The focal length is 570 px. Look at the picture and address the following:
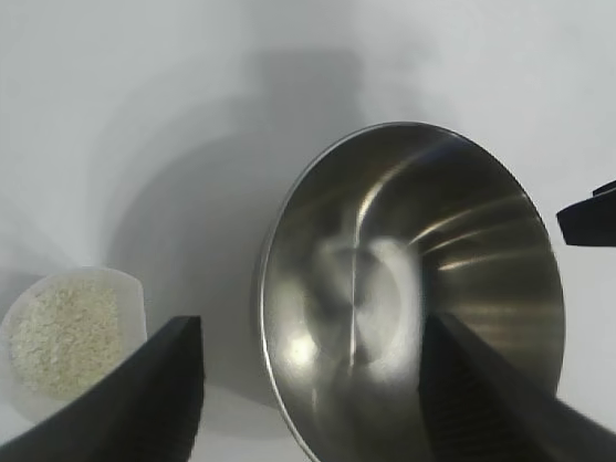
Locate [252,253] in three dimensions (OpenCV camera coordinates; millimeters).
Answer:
(-35, 15, 368)

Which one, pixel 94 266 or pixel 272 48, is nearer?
pixel 94 266

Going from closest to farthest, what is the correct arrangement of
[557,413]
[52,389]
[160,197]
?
[557,413] → [52,389] → [160,197]

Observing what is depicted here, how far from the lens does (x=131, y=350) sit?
0.306m

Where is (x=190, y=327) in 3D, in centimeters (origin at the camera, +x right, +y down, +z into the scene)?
(-2.3, 1.9, 11.3)

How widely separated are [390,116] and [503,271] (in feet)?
0.469

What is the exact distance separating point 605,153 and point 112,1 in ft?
1.472

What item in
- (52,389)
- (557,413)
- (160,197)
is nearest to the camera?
(557,413)

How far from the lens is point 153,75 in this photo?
0.358 m

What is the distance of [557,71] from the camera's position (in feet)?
1.738

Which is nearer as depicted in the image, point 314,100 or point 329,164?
point 329,164

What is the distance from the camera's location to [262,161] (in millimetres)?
381

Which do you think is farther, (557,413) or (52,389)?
(52,389)

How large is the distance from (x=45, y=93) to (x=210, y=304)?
0.505 feet

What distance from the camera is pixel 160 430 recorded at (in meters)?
0.094

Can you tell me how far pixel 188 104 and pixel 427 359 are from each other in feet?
0.944

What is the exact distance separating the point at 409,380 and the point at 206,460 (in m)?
0.141

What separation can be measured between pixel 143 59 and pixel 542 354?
12.27 inches

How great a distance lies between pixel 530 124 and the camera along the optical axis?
50.3 centimetres

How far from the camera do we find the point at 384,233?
15.74 inches

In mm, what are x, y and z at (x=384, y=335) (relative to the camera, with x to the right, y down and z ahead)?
(52, 72, 392)

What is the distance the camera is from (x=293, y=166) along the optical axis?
1.283ft

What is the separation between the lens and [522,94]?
19.86 inches
